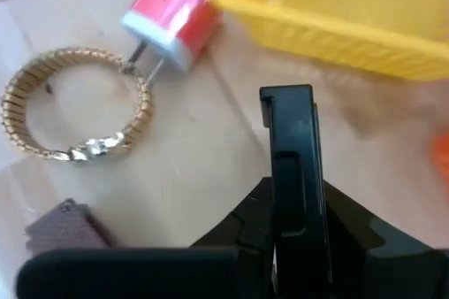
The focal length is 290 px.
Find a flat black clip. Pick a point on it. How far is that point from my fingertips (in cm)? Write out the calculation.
Where the fingertips would meet: at (294, 191), depth ≈ 10.9 cm
Flat black clip: at (292, 157), depth ≈ 7.4 cm
Forward = object depth - fingertip depth = 7.4 - 10.9 = -3.5 cm
Right of the fingertips ≈ -0.4 cm
Down from the fingertips ≈ -1.4 cm
Total distance = √(forward² + right² + down²) = √((-3.5)² + (-0.4)² + (-1.4)²) = 3.8 cm
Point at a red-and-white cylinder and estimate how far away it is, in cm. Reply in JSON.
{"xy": [171, 20], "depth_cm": 11.2}
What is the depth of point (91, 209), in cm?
13.2
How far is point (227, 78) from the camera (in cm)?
14.1
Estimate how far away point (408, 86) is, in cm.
14.4
